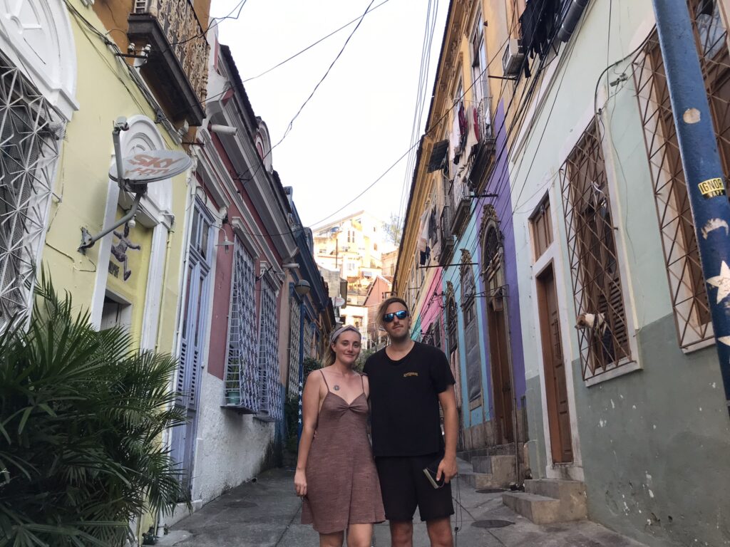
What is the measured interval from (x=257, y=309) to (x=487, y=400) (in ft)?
14.8

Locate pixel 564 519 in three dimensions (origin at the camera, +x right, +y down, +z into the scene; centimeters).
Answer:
(177, 219, 503)

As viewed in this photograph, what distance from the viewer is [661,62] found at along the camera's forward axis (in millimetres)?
3965

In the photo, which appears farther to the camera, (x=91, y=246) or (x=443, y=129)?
(x=443, y=129)

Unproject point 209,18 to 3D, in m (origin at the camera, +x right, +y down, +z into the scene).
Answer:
(-2.11, -3.48, 7.73)

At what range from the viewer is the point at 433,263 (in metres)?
17.0

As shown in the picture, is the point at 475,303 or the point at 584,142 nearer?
the point at 584,142

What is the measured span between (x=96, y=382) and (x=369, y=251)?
65334 mm

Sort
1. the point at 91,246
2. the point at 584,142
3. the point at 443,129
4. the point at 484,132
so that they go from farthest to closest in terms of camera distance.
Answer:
the point at 443,129 → the point at 484,132 → the point at 584,142 → the point at 91,246

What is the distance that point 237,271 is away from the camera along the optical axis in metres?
8.83

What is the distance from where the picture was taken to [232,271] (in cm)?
866

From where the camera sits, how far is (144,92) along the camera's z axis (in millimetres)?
5625

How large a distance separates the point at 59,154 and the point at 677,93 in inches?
151

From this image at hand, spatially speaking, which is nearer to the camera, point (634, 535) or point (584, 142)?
point (634, 535)

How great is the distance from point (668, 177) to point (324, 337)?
20.5 metres

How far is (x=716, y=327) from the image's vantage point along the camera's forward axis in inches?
75.8

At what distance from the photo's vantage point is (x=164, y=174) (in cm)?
475

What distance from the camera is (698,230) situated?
6.62 ft

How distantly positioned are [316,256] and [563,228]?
5844cm

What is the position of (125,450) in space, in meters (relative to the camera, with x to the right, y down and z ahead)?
(-1.38, 1.02, 3.27)

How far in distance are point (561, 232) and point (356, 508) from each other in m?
4.10

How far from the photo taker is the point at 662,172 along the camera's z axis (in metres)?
3.84

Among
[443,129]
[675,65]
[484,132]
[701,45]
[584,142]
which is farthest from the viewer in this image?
[443,129]
